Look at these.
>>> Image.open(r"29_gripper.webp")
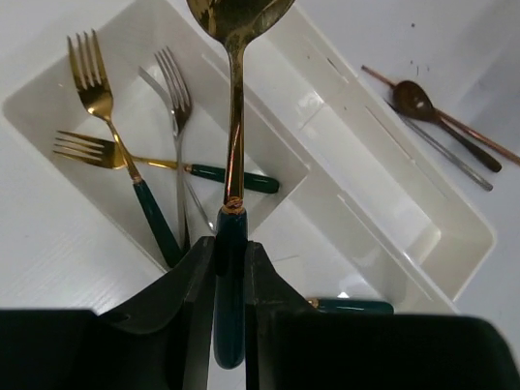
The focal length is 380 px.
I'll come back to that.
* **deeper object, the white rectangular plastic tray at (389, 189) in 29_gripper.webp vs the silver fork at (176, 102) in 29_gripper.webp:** The white rectangular plastic tray.
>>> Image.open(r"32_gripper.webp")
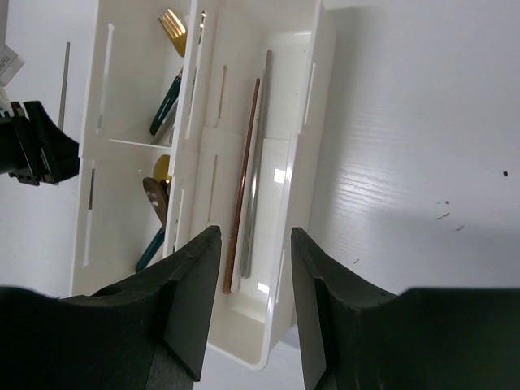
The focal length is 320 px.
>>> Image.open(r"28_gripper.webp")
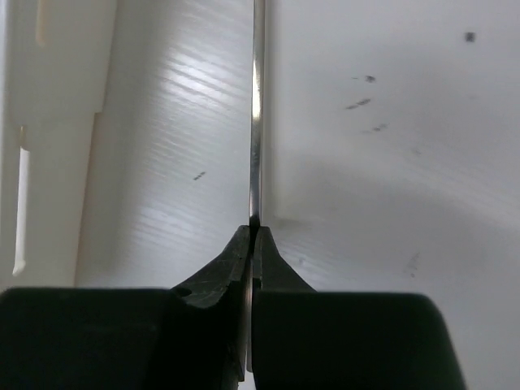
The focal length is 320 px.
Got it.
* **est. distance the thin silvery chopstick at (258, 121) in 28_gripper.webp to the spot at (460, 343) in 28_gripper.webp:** 0.165m.
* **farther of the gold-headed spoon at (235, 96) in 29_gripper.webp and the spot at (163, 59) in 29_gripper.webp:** The spot at (163, 59) in 29_gripper.webp.
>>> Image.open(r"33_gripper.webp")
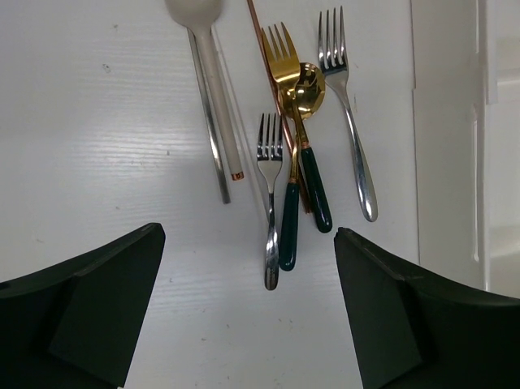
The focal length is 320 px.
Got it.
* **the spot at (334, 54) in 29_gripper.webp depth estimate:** 0.333m.
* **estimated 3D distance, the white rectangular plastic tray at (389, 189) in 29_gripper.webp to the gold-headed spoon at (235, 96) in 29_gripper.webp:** 0.310m.
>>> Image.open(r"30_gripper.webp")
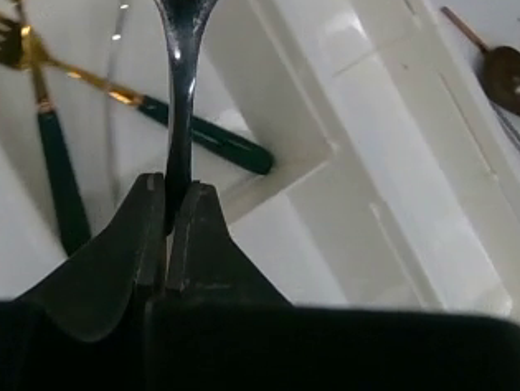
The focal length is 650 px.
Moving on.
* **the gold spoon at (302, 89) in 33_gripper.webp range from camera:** 0.262m.
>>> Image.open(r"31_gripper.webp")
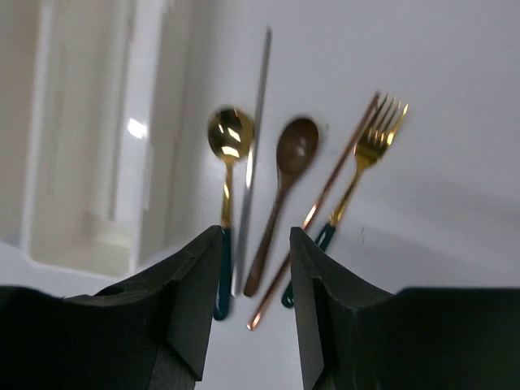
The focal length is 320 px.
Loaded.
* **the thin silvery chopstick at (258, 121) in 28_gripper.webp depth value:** 0.145m.
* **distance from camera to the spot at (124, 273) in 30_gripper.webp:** 0.091m.
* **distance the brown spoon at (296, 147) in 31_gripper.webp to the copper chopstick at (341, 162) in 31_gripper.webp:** 0.042m.
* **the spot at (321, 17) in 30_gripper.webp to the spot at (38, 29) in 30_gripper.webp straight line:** 0.165m.
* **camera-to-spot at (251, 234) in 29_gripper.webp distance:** 0.345m.
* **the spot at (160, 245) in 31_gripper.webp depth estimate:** 0.296m.
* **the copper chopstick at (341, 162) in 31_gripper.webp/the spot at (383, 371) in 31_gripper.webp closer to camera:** The spot at (383, 371) in 31_gripper.webp.
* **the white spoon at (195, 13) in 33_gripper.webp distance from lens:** 0.243m.
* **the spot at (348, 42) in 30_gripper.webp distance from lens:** 0.391m.
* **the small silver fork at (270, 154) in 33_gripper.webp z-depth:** 0.285m.
